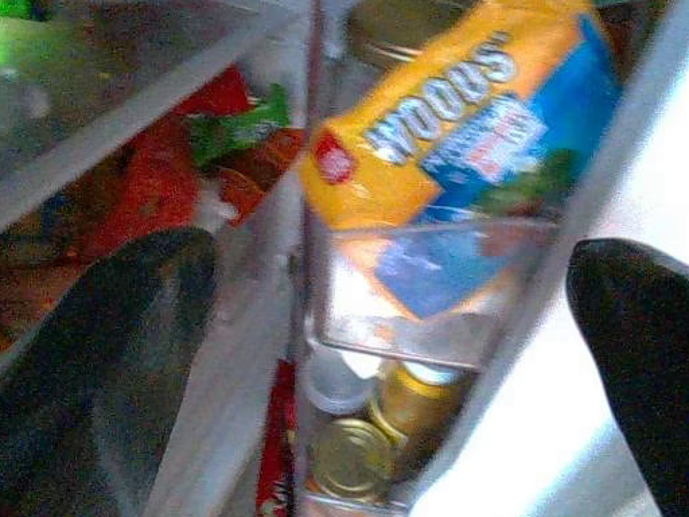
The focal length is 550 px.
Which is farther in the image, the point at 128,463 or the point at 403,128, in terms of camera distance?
the point at 403,128

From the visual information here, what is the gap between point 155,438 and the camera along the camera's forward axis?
0.257 feet

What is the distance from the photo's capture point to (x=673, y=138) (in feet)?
0.344

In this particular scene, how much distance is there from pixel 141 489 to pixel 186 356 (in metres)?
0.021

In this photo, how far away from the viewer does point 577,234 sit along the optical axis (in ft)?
0.401

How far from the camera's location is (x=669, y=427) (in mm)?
75

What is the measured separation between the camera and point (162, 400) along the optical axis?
0.079 m

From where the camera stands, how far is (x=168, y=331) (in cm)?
7.8

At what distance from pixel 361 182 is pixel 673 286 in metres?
0.076

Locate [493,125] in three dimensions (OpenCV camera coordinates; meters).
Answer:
(0.034, -0.030, 0.122)

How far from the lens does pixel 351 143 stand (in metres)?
0.130

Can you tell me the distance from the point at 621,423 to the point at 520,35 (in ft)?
0.272

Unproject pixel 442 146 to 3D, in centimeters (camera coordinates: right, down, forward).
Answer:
(2.3, -2.6, 12.6)

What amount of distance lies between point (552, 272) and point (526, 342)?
2.5 cm

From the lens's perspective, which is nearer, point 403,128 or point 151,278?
point 151,278

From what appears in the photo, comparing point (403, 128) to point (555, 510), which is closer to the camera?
point (403, 128)

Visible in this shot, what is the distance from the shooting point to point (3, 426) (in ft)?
0.187

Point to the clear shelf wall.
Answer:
[404, 300]
